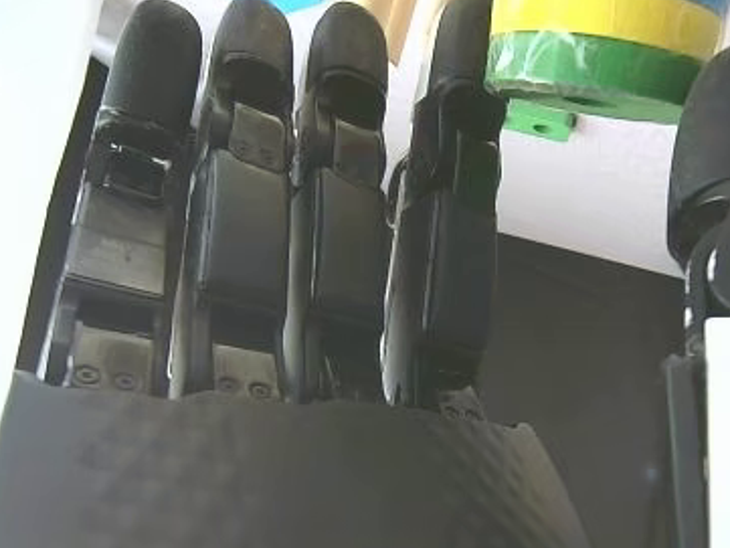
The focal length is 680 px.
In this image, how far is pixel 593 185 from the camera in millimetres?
453

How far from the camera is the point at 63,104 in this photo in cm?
39.4

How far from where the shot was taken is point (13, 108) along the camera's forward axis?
39.3 centimetres

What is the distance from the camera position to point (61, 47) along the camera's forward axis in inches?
15.11

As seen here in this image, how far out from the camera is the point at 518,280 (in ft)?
2.34

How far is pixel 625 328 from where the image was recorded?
0.71 metres

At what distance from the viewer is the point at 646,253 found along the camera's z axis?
60.0 centimetres
